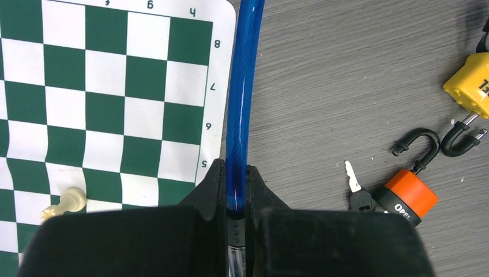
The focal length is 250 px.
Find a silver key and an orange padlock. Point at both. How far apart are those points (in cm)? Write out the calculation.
Silver key: pixel (355, 187), depth ≈ 24.6 cm
Orange padlock: pixel (405, 197), depth ≈ 22.9 cm
Gap in the image plane ≈ 4.0 cm
Depth gap = 24.6 - 22.9 = 1.7 cm
Straight-line distance = √(gap in the image plane² + depth gap²) = √(4.0² + 1.7²) = 4.3 cm
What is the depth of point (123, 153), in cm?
24.2
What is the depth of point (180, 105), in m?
0.232
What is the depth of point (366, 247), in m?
0.039
